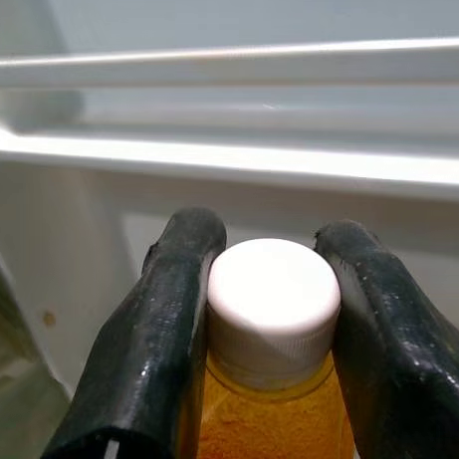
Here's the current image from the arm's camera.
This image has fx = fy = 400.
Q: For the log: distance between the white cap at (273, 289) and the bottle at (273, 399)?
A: About 0.9in
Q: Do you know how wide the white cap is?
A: About 0.9in
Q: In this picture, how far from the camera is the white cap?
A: About 3.0in
